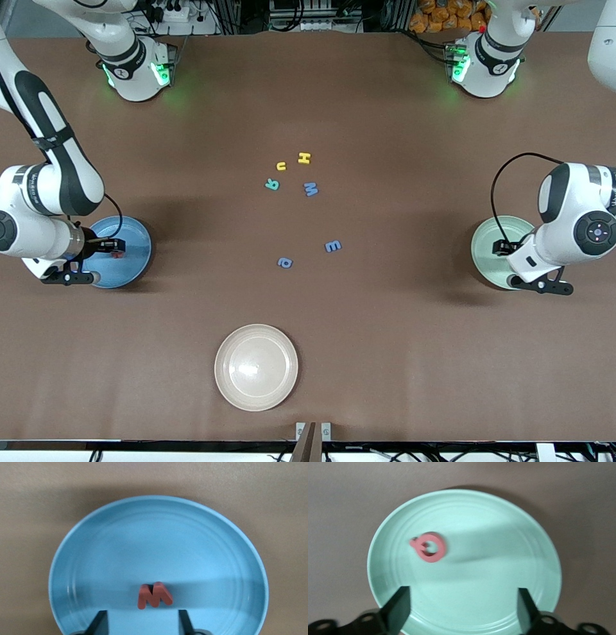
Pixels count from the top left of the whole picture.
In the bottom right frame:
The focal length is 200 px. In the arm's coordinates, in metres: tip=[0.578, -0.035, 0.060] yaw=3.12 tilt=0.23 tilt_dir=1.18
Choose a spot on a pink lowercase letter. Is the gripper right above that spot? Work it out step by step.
Pink lowercase letter: pixel (429, 547)
Spot straight below the gripper: (472, 562)
Gap right in the image ≈ -0.046 m
Gap up in the image ≈ 0.019 m
Image right, in the arm's axes = (cos(yaw), sin(yaw)) = (cos(3.12), sin(3.12)) = (-1.000, 0.022)
Image up, in the arm's axes = (-sin(yaw), cos(yaw)) = (-0.022, -1.000)
Move = gap right · image right + gap up · image up = -0.046 · (-1.000, 0.022) + 0.019 · (-0.022, -1.000) = (0.046, -0.020) m
New position = tip + move = (0.578, -0.035) + (0.046, -0.020) = (0.624, -0.055) m
Distance to move = √(0.046² + (-0.020)²) = 0.050 m
Lined up (within 0.02 m)? 0.050 ≥ 0.02, so no
